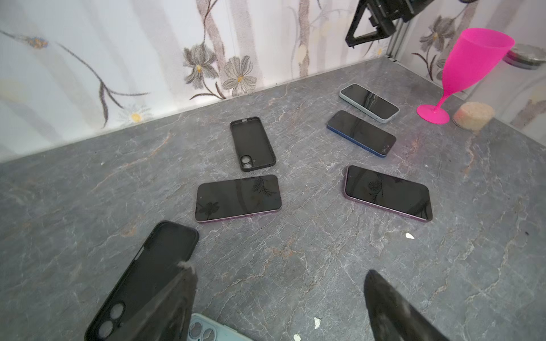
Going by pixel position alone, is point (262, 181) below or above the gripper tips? above
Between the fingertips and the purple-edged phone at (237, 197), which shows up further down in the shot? the fingertips
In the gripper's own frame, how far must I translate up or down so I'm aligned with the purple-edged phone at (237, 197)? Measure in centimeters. 10.6 cm down
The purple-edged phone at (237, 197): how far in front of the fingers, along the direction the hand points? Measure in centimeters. 21.9 cm
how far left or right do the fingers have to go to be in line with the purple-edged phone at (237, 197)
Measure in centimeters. 7.0 cm to the left
